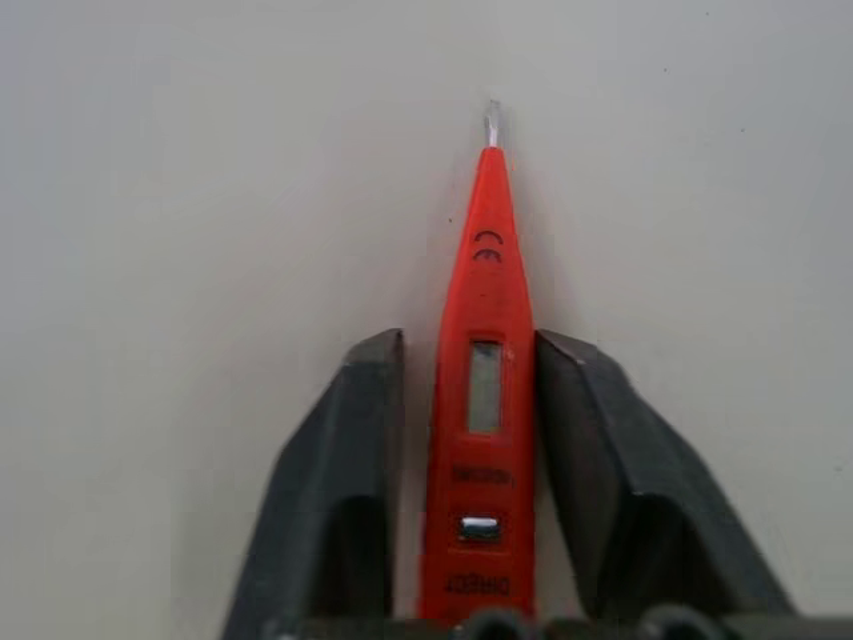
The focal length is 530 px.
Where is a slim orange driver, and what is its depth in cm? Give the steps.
Position in the image: (483, 399)
Opposite edges: (438, 361), (532, 366)
Span in pixels = √((532 - 438)² + (366 - 361)²) = 94 px
True span ≈ 1.7 cm
Distance from the camera = focal length · true span / span in pixels = 530 · 1.7 / 94 = 9.6 cm
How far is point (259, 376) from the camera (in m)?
0.100
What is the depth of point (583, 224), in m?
0.105
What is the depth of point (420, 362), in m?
0.097
